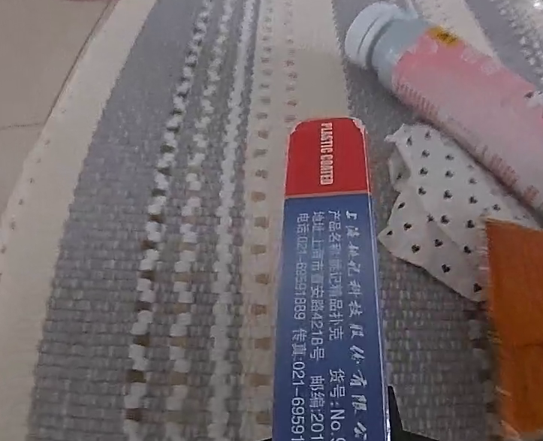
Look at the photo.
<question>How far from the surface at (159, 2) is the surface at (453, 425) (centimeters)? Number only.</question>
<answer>29.6</answer>
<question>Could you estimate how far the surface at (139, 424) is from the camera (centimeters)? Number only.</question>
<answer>12.8</answer>
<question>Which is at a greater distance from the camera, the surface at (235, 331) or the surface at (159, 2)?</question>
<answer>surface at (159, 2)</answer>
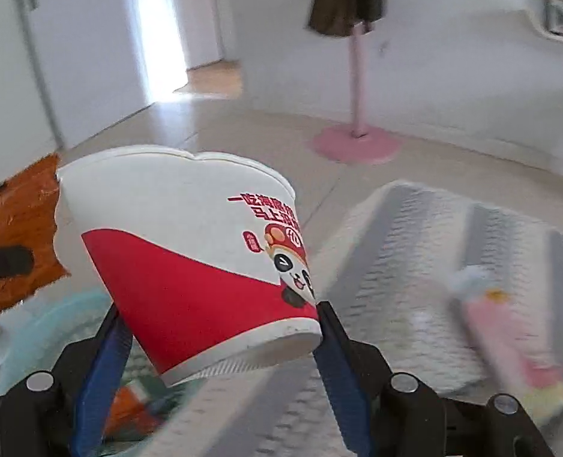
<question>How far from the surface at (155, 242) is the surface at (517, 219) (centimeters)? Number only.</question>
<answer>51.0</answer>
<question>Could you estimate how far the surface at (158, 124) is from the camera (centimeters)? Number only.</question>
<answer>195.2</answer>
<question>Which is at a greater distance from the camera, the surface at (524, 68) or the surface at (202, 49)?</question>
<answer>surface at (202, 49)</answer>
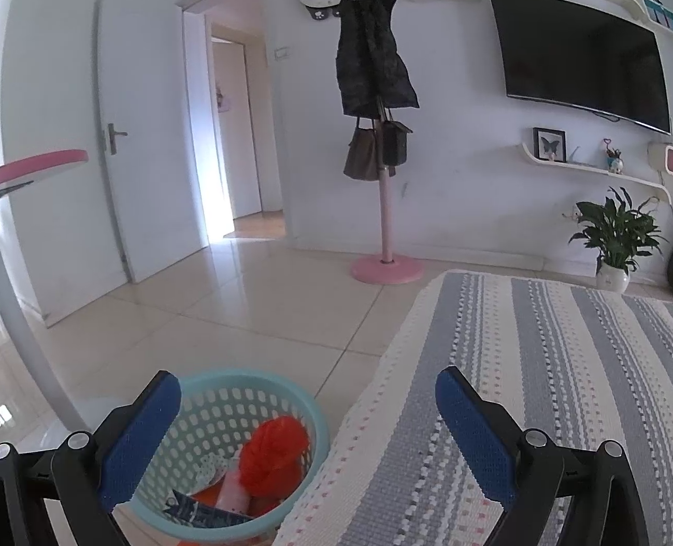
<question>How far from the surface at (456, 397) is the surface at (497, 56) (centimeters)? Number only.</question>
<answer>177.3</answer>
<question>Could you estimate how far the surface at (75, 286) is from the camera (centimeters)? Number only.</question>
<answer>139.0</answer>
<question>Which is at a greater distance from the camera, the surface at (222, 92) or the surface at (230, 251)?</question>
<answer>surface at (222, 92)</answer>
